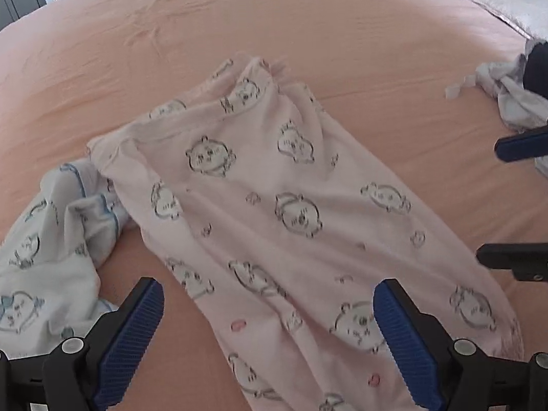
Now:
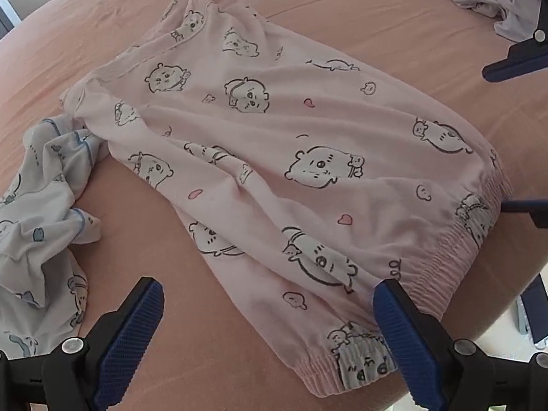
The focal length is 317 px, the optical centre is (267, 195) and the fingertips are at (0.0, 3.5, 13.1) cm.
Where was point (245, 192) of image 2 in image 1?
[291, 340]
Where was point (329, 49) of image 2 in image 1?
[383, 168]
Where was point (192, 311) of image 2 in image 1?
out of view
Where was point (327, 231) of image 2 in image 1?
[358, 390]
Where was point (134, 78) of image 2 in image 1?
[174, 147]
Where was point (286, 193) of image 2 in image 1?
[328, 346]
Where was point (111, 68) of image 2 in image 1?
[150, 126]
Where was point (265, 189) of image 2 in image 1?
[311, 343]
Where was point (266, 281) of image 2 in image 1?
out of view
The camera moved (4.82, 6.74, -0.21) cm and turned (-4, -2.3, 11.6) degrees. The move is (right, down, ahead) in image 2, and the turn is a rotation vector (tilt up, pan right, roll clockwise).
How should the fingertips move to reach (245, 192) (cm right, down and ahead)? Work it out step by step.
Same point in image 1: (291, 340)
Lens distortion: too large to triangulate
Depth: about 17.7 cm
Right of the camera = (x - centre x) * depth / focal length = (245 - 267) * 17.7 / 317 = -1.2 cm
Down from the camera = (y - centre y) * depth / focal length = (192 - 195) * 17.7 / 317 = -0.2 cm
Offset = (right, down, depth) - fingertips = (-1.2, -0.2, 17.7) - (0.0, 3.5, 13.1) = (-1.2, -3.7, 4.6) cm
If I closed now, would that point be between the fingertips? no
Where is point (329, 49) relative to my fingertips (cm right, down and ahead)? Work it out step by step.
Same point in image 1: (383, 168)
Lens distortion: too large to triangulate
Depth: about 24.6 cm
Right of the camera: about 5.3 cm
Down from the camera: about -12.4 cm
Offset = (right, down, depth) - fingertips = (5.3, -12.4, 24.6) - (0.0, 3.5, 13.1) = (5.3, -15.9, 11.5) cm
If I closed now, would that point be between the fingertips? no
